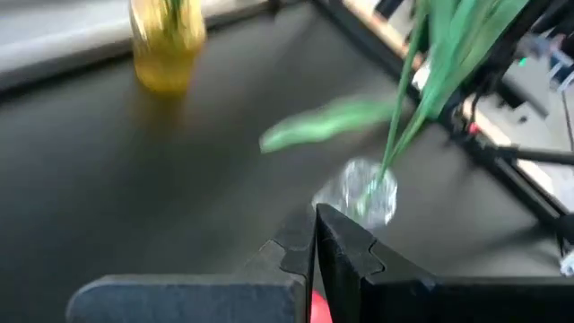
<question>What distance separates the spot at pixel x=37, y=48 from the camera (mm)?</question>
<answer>283</answer>
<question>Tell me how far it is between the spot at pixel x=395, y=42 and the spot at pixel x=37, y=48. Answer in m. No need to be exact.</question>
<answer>0.66</answer>
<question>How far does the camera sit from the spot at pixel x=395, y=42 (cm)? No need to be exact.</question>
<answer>68</answer>
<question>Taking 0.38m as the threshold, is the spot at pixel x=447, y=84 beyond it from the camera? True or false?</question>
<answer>false</answer>
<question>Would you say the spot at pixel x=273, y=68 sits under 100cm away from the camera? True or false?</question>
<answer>true</answer>
